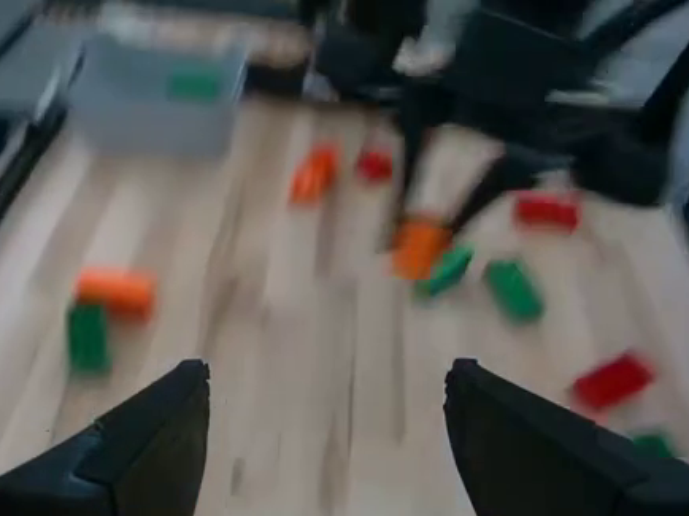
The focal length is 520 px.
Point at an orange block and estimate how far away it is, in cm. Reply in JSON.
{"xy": [116, 288], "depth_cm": 43.8}
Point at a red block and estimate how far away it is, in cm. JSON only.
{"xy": [621, 375], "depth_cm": 42.7}
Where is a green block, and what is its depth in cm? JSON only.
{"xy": [516, 294], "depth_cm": 48.5}
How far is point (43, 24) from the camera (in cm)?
237.6
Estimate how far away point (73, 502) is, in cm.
5.1
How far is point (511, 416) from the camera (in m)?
0.078
